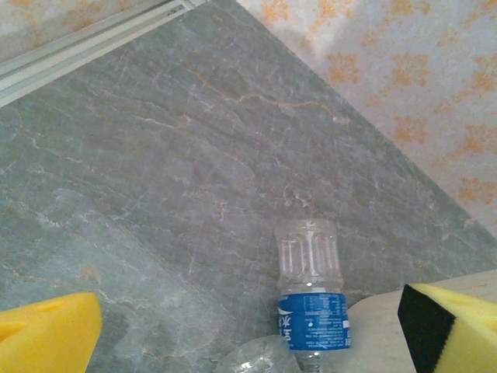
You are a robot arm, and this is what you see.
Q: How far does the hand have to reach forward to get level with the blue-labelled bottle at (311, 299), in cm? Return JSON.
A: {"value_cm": 13.1}
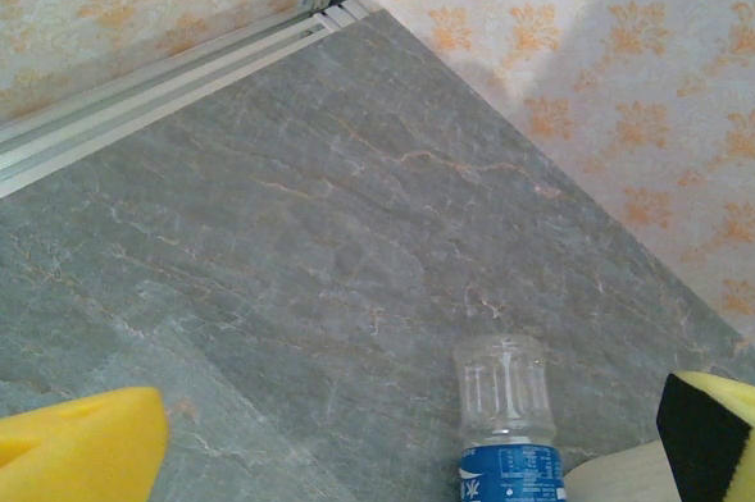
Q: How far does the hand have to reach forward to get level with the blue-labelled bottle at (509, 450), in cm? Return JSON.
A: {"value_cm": 14.2}
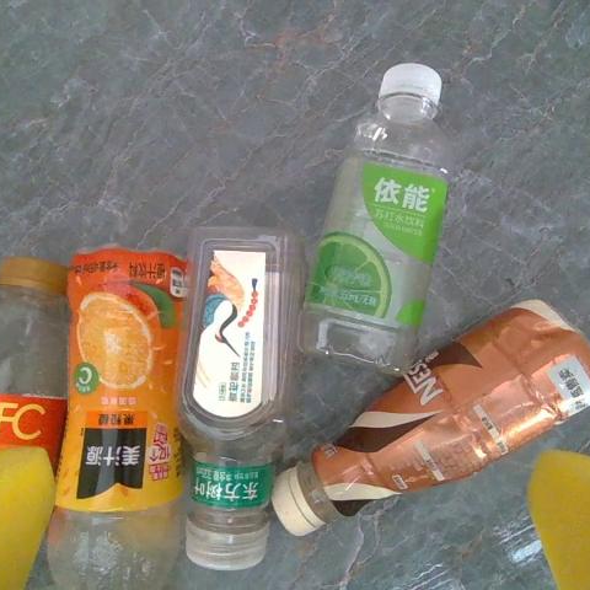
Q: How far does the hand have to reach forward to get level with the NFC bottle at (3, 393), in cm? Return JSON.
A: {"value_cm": 12.1}
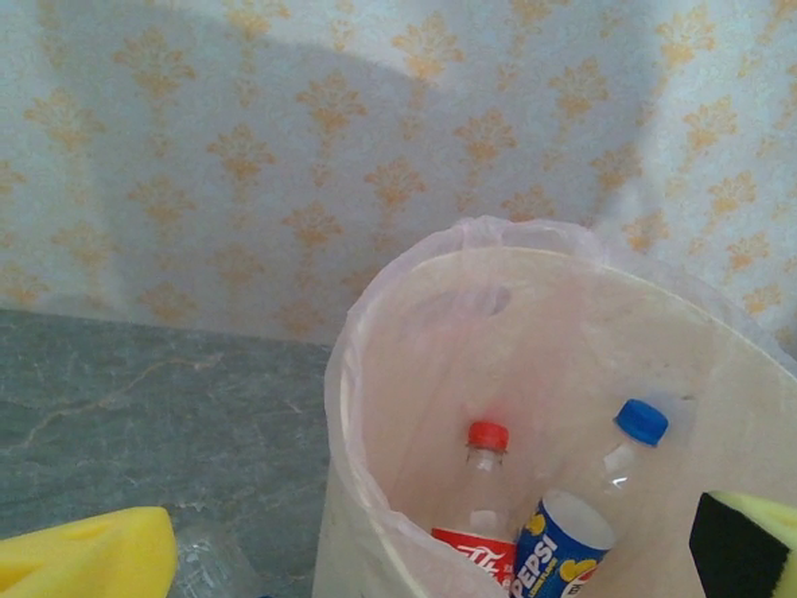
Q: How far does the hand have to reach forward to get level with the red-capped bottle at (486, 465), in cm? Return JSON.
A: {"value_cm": 24.1}
